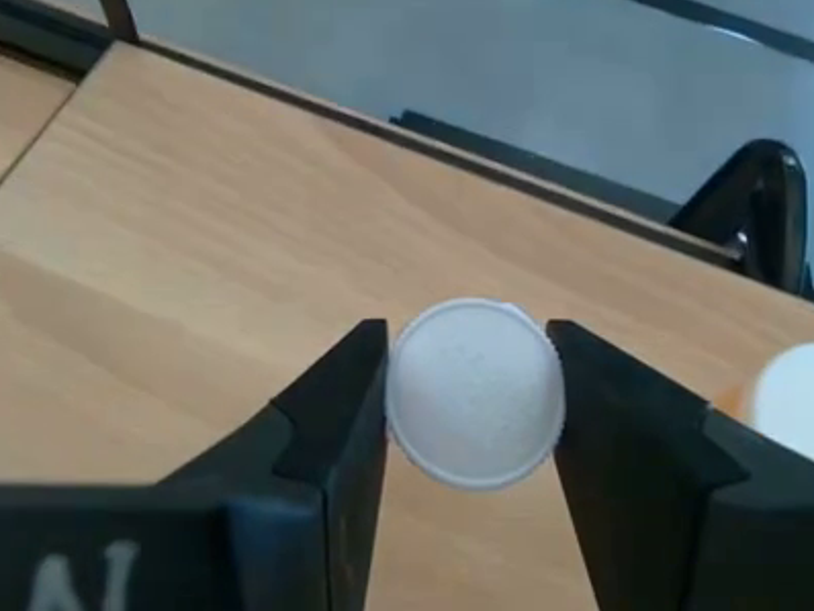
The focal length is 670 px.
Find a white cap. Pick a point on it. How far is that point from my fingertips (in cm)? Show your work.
Where the fingertips would meet: pixel (467, 356), depth ~ 10.9 cm
White cap: pixel (473, 381), depth ~ 9.3 cm
Ahead = object depth - fingertip depth = 9.3 - 10.9 = -1.6 cm
Right of the fingertips ~ -0.1 cm
Down from the fingertips ~ 0.1 cm
Total distance = sqrt(ahead**2 + right**2 + down**2) = sqrt((-1.6)**2 + (-0.1)**2 + 0.1**2) = 1.6 cm
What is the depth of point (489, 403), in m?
0.092
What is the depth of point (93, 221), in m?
0.204
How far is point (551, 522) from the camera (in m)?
0.177
